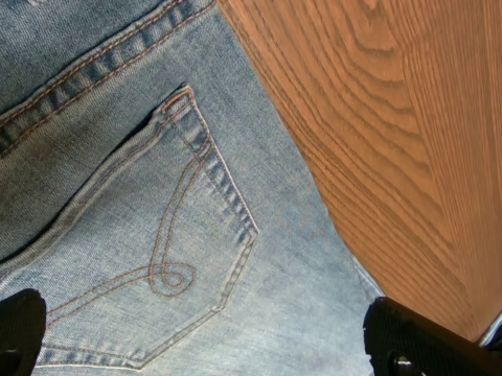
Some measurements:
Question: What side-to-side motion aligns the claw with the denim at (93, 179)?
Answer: left by 5.2 cm

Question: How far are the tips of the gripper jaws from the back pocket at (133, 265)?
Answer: 10.4 cm

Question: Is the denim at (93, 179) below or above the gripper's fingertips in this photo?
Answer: above

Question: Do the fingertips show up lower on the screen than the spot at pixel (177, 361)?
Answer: no

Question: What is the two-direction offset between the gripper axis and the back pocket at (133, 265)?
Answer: left by 4.1 cm; down by 5.0 cm

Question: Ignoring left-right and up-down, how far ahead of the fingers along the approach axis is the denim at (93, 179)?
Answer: 7.4 cm

